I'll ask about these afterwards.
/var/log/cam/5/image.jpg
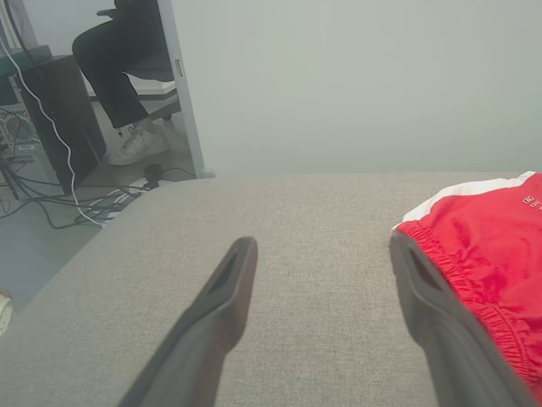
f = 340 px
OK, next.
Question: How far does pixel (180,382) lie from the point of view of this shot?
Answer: Estimated at 6.4 centimeters.

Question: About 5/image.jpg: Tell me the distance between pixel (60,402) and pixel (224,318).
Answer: About 26.1 centimeters apart.

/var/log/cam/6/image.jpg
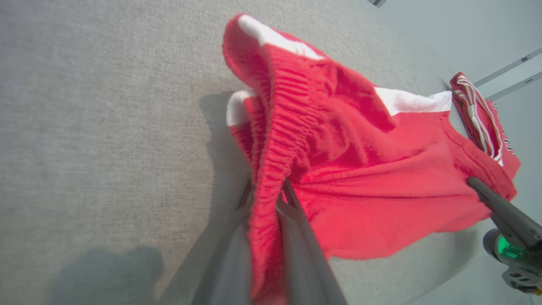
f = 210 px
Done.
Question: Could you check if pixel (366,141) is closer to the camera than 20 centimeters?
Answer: yes

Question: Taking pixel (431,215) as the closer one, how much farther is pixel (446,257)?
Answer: Something like 4.7 centimeters.

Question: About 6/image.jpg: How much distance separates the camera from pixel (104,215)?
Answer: Its depth is about 9.1 centimeters.

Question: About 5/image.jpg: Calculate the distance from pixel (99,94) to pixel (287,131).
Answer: Approximately 123.1 centimeters.

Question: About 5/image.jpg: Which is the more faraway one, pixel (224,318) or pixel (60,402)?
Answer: Pixel (60,402) is further away.

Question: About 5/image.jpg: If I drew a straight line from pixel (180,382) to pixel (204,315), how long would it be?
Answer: 1.7 centimeters

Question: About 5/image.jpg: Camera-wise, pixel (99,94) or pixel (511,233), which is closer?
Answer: Pixel (511,233) is closer to the camera.

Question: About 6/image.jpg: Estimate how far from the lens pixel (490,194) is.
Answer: Depth: 21.4 centimeters.

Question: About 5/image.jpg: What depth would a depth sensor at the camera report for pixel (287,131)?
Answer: Around 82.2 centimeters.

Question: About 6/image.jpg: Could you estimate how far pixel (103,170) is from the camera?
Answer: I'd estimate 9.4 centimeters.

